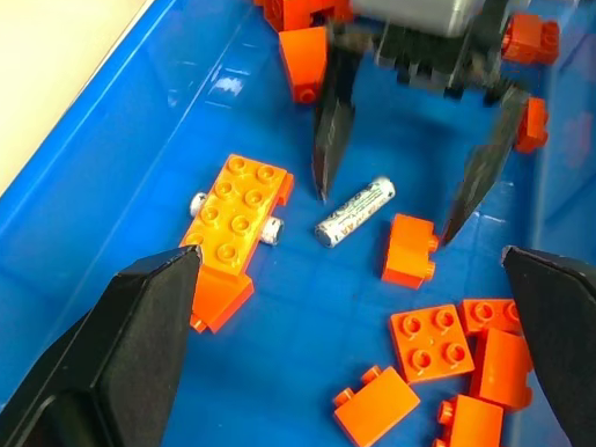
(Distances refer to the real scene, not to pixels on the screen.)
dist the spot at [151, 88] to the spot at [332, 210]:
4.1 in.
shallower of the spot at [255, 14] and the spot at [338, 171]:
The spot at [338, 171].
the spot at [338, 171] ↔ the spot at [131, 140] distance:
4.0 in.
foreground pick, the spot at [258, 364] vs the spot at [151, 88]:
The spot at [258, 364].
